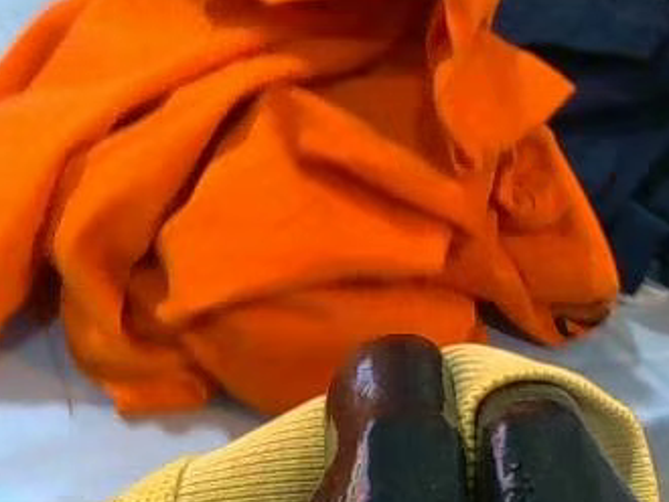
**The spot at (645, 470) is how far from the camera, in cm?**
Its depth is about 9.8 cm.

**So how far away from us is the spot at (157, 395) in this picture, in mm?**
Looks like 221 mm.

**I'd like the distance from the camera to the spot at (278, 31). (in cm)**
That's 22.7 cm.

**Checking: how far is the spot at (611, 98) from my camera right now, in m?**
Looks like 0.372 m.

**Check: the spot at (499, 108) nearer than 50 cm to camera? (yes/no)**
Yes

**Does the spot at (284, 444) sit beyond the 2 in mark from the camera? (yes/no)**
Yes

